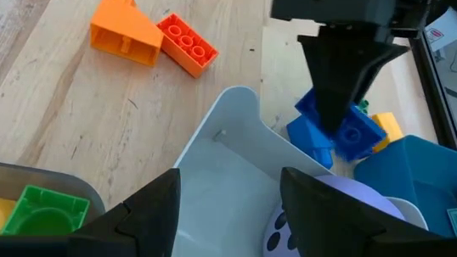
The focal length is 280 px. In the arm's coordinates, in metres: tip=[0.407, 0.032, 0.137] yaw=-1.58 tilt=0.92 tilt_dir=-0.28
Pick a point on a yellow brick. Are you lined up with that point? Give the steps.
Yellow brick: at (384, 118)
Going straight down, the gripper lands at: (162, 231)
Offset right in the image ≈ 0.253 m
Offset up in the image ≈ 0.138 m
Image right, in the arm's axes = (cos(yaw), sin(yaw)) = (cos(-1.58), sin(-1.58)) = (-0.009, -1.000)
Image up, in the arm's axes = (-sin(yaw), cos(yaw)) = (1.000, -0.009)
Move = offset right * image right + offset up * image up = 0.253 * (-0.009, -1.000) + 0.138 * (1.000, -0.009) = (0.136, -0.254) m
Goal = tip + move = (0.407, 0.032) + (0.136, -0.254) = (0.543, -0.222) m
Length of the move = sqrt(0.136^2 + (-0.254)^2) = 0.288 m
Lined up (within 0.02 m)? 0.288 >= 0.02, so no
